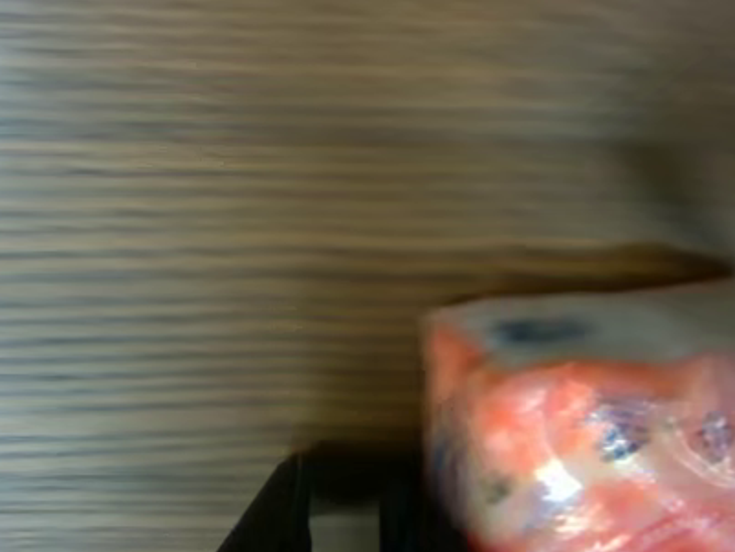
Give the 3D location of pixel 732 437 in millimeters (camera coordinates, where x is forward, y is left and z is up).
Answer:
(79, -48, -21)

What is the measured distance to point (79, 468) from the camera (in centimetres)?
9.1

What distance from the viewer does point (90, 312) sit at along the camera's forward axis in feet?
0.275

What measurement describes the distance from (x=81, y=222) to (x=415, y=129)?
0.156 ft

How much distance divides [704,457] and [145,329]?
7.8 cm

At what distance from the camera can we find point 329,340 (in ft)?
0.292

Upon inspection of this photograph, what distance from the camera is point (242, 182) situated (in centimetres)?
8.1

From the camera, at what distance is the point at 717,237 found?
0.091 m

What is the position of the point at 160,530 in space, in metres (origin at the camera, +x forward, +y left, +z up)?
(0.097, 0.034, -0.042)

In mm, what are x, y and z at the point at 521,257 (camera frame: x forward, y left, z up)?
(88, -23, 3)

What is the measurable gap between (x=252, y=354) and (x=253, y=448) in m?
0.016

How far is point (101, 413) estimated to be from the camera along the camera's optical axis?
0.292ft

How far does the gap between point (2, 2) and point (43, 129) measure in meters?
0.016

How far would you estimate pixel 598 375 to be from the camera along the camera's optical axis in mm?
76

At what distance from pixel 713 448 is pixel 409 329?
4.3 centimetres

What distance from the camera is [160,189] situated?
80 mm

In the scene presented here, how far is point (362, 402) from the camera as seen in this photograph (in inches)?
3.66

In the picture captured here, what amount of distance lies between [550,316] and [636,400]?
1.6cm
